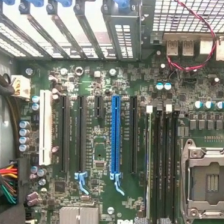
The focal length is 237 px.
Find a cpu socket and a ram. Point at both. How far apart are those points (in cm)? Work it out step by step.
Cpu socket: at (212, 179), depth ≈ 28.0 cm
Ram: at (149, 164), depth ≈ 27.3 cm
Offset across the image ≈ 7.8 cm
Depth offset = 28.0 − 27.3 = 0.7 cm
Total distance = √(offset across the image² + depth offset²) = √(7.8² + 0.7²) = 7.8 cm
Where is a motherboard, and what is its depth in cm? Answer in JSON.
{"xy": [100, 146], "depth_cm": 28.2}
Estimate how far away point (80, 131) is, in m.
0.27
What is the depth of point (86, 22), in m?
0.19
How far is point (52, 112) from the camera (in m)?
0.28
